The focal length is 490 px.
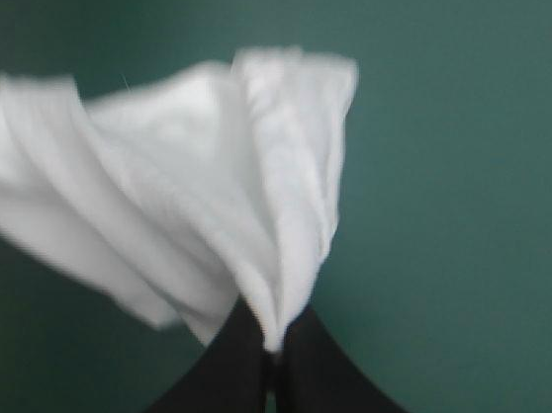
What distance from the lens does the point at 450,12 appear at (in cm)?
25.1

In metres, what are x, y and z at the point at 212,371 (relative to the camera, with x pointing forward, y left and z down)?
(0.081, 0.010, 0.027)

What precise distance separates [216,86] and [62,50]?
8.4cm

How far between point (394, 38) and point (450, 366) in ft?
0.548

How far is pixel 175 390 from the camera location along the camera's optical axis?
0.247 ft

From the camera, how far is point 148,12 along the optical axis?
25.3 centimetres

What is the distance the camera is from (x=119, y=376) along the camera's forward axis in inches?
9.69

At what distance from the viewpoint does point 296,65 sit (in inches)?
9.92

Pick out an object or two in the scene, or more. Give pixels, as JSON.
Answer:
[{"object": "T-shirt", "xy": [199, 177]}]

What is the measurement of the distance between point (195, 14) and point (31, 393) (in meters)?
0.210

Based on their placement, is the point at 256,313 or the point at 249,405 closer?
the point at 249,405

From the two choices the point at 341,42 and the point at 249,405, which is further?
the point at 341,42

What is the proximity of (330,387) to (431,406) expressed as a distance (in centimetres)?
19.3

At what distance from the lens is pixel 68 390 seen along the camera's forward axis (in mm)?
246

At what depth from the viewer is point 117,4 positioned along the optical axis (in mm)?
254

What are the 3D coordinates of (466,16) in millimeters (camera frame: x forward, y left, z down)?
(251, -97, -97)

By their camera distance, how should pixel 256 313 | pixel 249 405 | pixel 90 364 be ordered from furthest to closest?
pixel 90 364 > pixel 256 313 > pixel 249 405

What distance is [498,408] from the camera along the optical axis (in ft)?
0.799
